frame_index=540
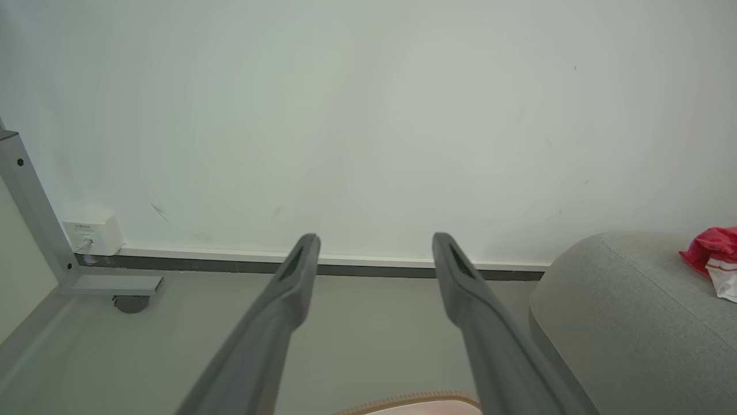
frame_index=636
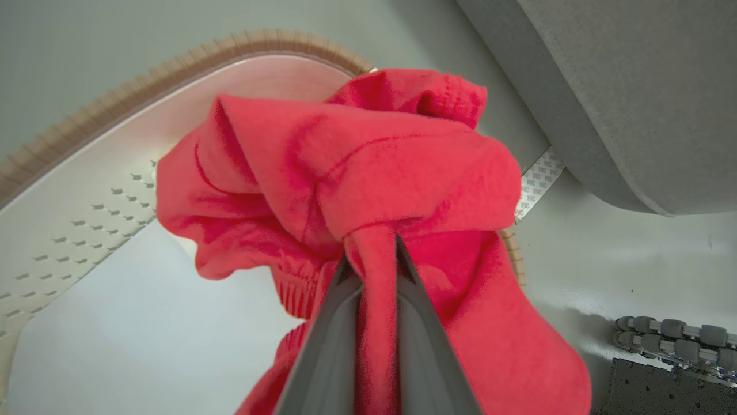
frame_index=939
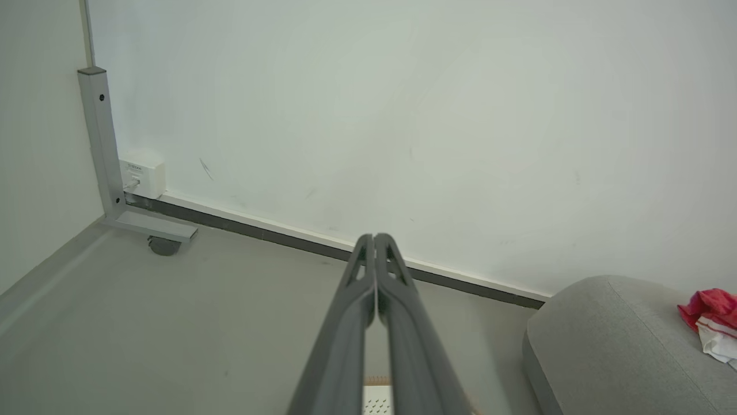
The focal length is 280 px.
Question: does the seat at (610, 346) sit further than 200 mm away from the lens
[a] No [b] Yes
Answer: b

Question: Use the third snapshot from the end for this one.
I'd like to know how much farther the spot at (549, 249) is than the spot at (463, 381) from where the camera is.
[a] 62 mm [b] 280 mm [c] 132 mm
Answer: b

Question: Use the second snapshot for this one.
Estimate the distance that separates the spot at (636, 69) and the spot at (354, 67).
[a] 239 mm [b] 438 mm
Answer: a

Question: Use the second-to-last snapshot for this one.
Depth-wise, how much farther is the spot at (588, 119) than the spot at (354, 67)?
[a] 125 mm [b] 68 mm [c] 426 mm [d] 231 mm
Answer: a

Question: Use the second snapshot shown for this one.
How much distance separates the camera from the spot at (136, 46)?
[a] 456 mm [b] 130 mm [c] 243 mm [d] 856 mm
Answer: c

